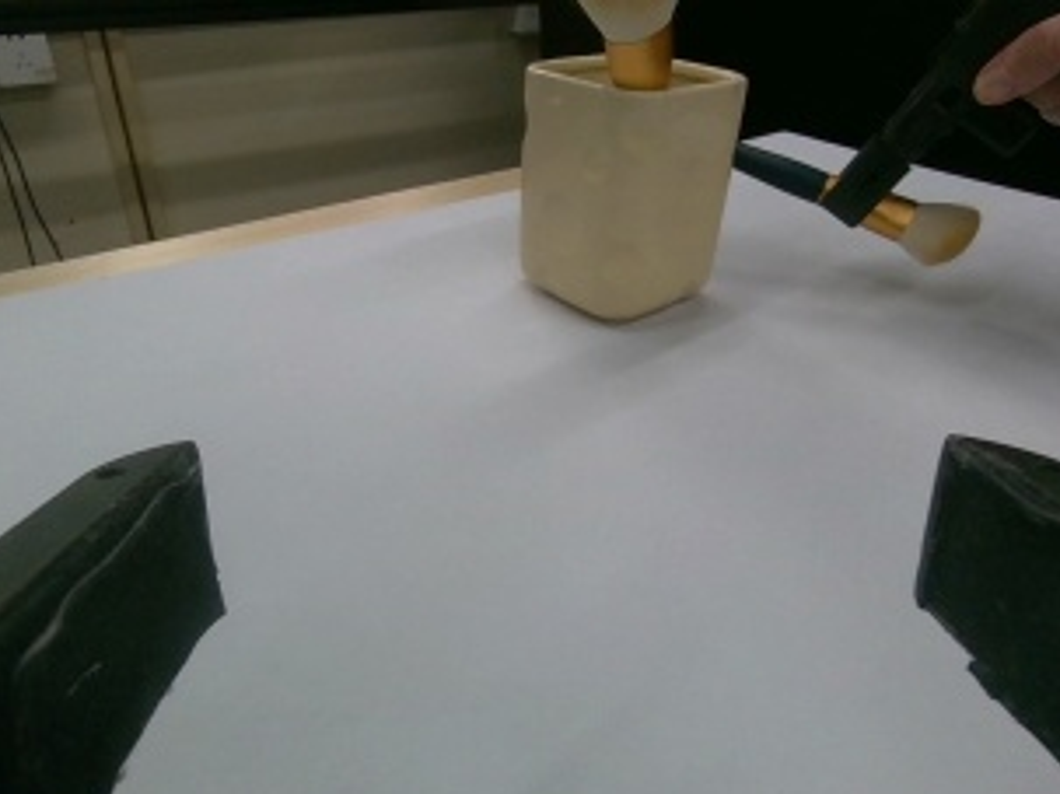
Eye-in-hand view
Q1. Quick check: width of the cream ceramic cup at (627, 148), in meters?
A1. around 0.10 meters

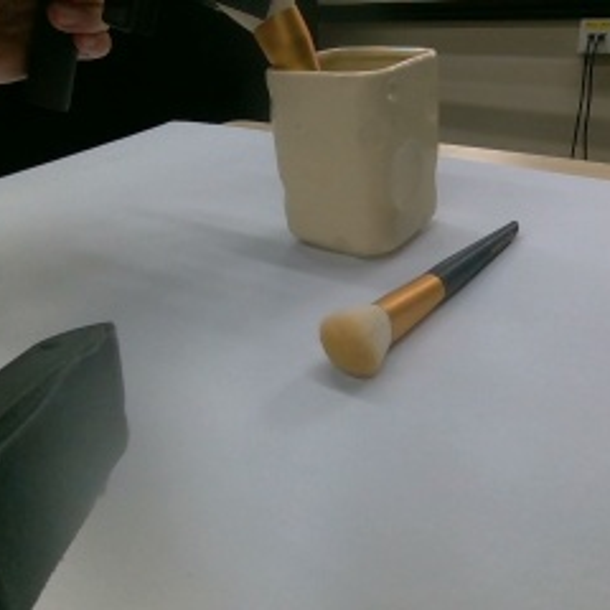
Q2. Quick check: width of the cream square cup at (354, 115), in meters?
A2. around 0.09 meters

